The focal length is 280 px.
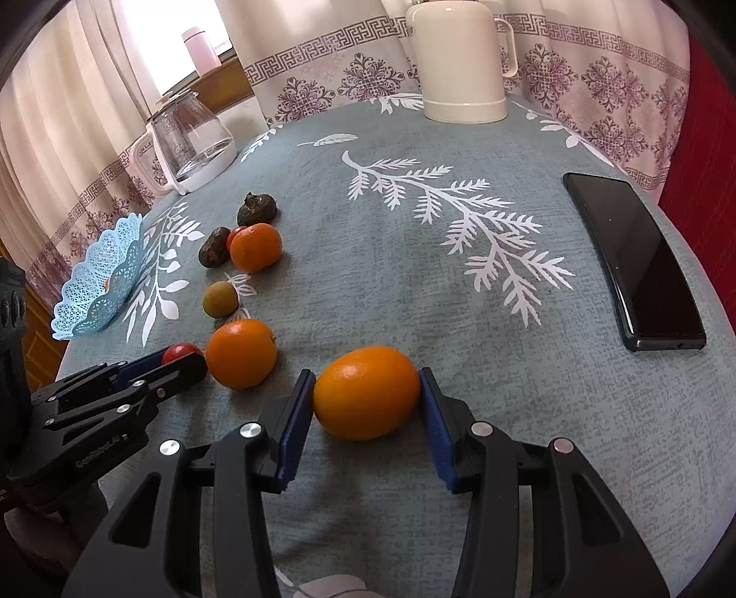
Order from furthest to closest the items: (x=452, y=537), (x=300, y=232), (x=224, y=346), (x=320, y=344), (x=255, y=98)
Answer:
(x=255, y=98) → (x=300, y=232) → (x=320, y=344) → (x=224, y=346) → (x=452, y=537)

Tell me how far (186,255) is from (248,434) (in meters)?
0.28

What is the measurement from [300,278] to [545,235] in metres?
0.17

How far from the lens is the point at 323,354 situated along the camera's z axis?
149mm

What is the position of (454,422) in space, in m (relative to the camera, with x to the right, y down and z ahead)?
(0.028, 0.037, 0.079)

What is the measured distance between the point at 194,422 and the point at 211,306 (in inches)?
3.18

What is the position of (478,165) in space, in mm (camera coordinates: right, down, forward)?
(105, -128, 226)

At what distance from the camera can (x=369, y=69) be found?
439 mm

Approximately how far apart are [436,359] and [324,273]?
0.313 feet

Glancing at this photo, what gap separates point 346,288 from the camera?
0.17 meters

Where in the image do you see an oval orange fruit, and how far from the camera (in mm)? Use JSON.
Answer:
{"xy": [366, 393], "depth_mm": 98}

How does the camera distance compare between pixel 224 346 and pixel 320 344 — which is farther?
pixel 320 344

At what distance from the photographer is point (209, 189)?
378mm

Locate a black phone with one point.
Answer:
[634, 257]

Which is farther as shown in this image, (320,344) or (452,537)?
(320,344)

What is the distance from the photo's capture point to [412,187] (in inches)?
8.76

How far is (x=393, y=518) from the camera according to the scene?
88 mm

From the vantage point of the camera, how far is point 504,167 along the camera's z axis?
215 millimetres

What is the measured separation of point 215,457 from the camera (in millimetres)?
60
